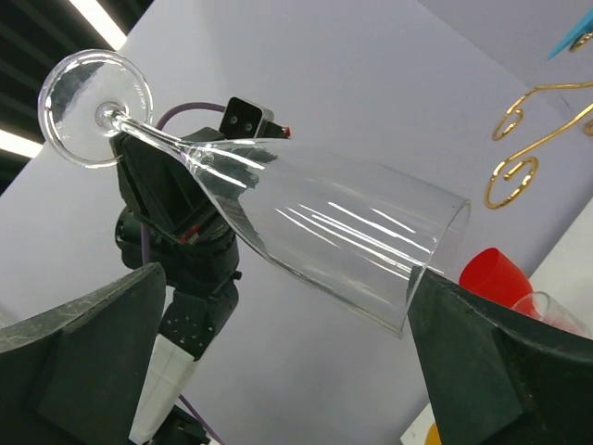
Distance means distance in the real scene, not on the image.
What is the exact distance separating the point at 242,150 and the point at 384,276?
0.079 m

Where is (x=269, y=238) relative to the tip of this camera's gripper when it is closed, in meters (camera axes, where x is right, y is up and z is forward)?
(-0.006, 0.012, 0.005)

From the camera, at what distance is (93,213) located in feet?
2.572

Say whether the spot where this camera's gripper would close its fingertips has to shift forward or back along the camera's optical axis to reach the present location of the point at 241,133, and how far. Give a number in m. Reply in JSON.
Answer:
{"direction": "forward", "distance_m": 0.230}

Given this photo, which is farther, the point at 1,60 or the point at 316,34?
the point at 1,60

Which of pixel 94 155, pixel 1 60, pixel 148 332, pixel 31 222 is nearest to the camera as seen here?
pixel 148 332

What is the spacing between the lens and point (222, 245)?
385mm

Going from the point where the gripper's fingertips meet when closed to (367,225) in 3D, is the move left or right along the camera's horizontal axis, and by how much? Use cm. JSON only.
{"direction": "right", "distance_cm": 2.8}

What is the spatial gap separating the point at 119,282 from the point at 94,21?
106.37 inches

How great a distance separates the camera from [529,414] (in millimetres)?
74

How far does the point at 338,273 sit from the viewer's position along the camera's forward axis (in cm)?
13.9

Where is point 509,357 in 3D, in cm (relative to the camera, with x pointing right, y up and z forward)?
(4.3, -2.7, 8.1)

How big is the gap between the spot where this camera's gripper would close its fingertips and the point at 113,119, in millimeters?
159

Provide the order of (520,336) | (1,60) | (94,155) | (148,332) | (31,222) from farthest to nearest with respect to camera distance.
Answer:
(1,60), (31,222), (94,155), (148,332), (520,336)

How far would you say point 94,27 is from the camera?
231.0 centimetres

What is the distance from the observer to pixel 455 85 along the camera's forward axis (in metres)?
0.801

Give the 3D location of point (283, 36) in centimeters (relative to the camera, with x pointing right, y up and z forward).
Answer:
(-2.7, 36.9, 79.5)

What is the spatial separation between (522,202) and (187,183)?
2.409 feet

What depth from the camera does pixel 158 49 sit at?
2.592 ft

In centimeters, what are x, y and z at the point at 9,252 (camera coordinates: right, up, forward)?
(-56.7, -6.0, 78.2)

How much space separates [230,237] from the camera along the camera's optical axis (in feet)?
1.272

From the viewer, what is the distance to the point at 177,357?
445mm

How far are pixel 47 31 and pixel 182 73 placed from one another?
1808 mm

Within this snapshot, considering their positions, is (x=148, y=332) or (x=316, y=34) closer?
(x=148, y=332)

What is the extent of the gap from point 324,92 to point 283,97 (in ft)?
0.267

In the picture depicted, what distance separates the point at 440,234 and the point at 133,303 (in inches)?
3.76

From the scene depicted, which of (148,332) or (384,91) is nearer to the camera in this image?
(148,332)
